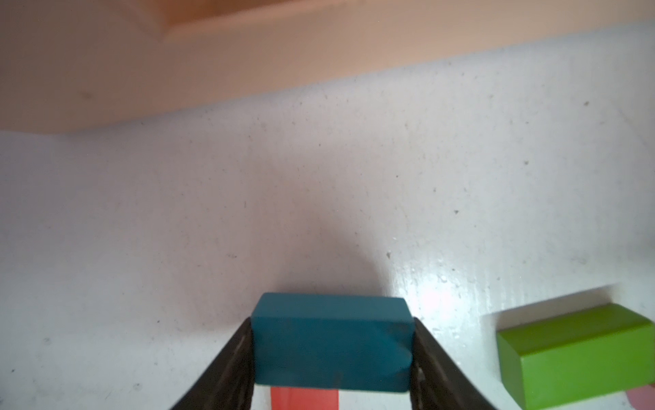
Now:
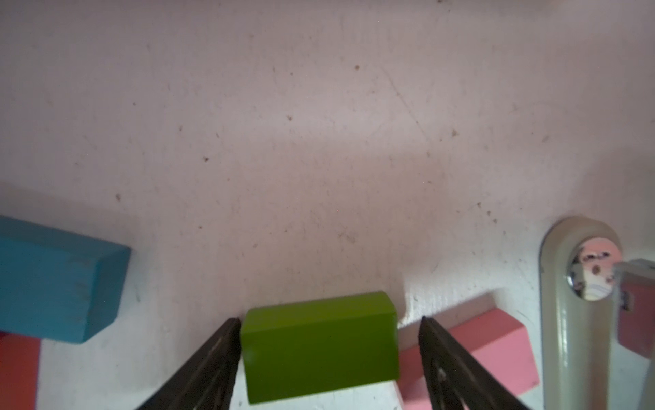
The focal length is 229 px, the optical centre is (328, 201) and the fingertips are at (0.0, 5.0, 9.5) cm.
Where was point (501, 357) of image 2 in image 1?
out of view
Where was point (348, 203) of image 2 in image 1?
[579, 229]
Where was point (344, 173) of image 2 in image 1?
[575, 203]
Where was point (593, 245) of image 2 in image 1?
out of view
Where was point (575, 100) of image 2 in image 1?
out of view
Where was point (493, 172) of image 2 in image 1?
out of view
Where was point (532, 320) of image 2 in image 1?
out of view
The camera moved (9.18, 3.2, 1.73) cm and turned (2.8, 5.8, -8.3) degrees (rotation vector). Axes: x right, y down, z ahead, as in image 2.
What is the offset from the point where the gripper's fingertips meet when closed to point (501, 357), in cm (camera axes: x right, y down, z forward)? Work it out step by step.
Match in image 1: out of view, so can't triangulate
Depth by eye ~ 9.5 cm
Right of the camera ~ 7.2 cm
Down from the camera ~ 6.0 cm
From the fingertips = (right, down, depth) - fingertips = (7.2, 6.0, 9.5) - (0.0, 5.0, 9.5) = (7.2, 1.0, 0.0) cm
Would the fingertips close on that exact spot? no
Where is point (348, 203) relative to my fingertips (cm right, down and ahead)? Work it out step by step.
Match in image 1: (579, 229)
Lens distortion: small
Without the rotation = (579, 229) rotated by (-2.8, -5.8, 8.3) degrees = (529, 269)
Parallax in x = 529 - 348 = 181 px
Pixels from centre = 529 - 328 = 201 px
Depth = (focal length * move right - pixels from centre * move ahead) / parallax = (229 * 9.18 - 201 * 1.73) / 181 = (2102.22 - 347.73) / 181 = 1754.49 / 181 = 9.7 cm
Right of the camera = (x - centre x) * depth / focal length = (348 - 328) * 9.7 / 229 = 0.8 cm
Down from the camera = (y - centre y) * depth / focal length = (203 - 201) * 9.7 / 229 = 0.1 cm
From the fingertips = (right, down, depth) - fingertips = (0.8, 0.1, 9.7) - (0.0, 5.0, 9.5) = (0.8, -4.9, 0.2) cm
Would the fingertips close on that exact spot? no
